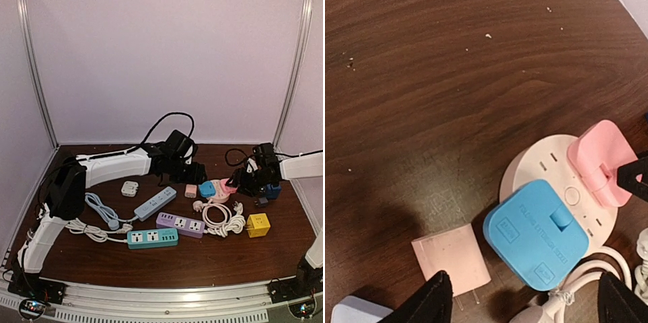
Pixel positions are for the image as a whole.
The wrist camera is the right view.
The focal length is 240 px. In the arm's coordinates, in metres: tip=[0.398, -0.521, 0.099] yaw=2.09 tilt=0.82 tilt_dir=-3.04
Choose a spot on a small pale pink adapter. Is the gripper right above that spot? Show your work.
Small pale pink adapter: pixel (451, 257)
Where the gripper would land: (487, 266)
Gap right in the image ~ -0.024 m
Gap up in the image ~ 0.006 m
Image right, in the arm's axes = (cos(yaw), sin(yaw)) = (cos(2.09), sin(2.09)) = (-0.496, 0.868)
Image up, in the arm's axes = (-sin(yaw), cos(yaw)) = (-0.868, -0.496)
Move = gap right * image right + gap up * image up = -0.024 * (-0.496, 0.868) + 0.006 * (-0.868, -0.496) = (0.007, -0.024) m
Target = tip + move = (0.398, -0.521) + (0.007, -0.024) = (0.405, -0.545) m
Length of the move = sqrt(0.007**2 + (-0.024)**2) = 0.025 m
Lined up (within 0.02 m)? 0.025 >= 0.02, so no
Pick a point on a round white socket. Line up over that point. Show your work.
Round white socket: pixel (534, 165)
Where the gripper would land: (487, 266)
Gap right in the image ~ 0.031 m
Gap up in the image ~ 0.073 m
Image right, in the arm's axes = (cos(yaw), sin(yaw)) = (cos(2.09), sin(2.09)) = (-0.496, 0.868)
Image up, in the arm's axes = (-sin(yaw), cos(yaw)) = (-0.868, -0.496)
Move = gap right * image right + gap up * image up = 0.031 * (-0.496, 0.868) + 0.073 * (-0.868, -0.496) = (-0.079, -0.009) m
Target = tip + move = (0.398, -0.521) + (-0.079, -0.009) = (0.319, -0.530) m
Length of the move = sqrt((-0.079)**2 + (-0.009)**2) = 0.080 m
Lined up to begin with (within 0.02 m)? 0.080 >= 0.02, so no
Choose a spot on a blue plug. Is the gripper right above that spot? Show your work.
Blue plug: pixel (534, 232)
Where the gripper would land: (487, 266)
Gap right in the image ~ 0.024 m
Gap up in the image ~ 0.024 m
Image right, in the arm's axes = (cos(yaw), sin(yaw)) = (cos(2.09), sin(2.09)) = (-0.496, 0.868)
Image up, in the arm's axes = (-sin(yaw), cos(yaw)) = (-0.868, -0.496)
Move = gap right * image right + gap up * image up = 0.024 * (-0.496, 0.868) + 0.024 * (-0.868, -0.496) = (-0.033, 0.009) m
Target = tip + move = (0.398, -0.521) + (-0.033, 0.009) = (0.365, -0.512) m
Length of the move = sqrt((-0.033)**2 + 0.009**2) = 0.034 m
Lined up (within 0.02 m)? 0.034 >= 0.02, so no
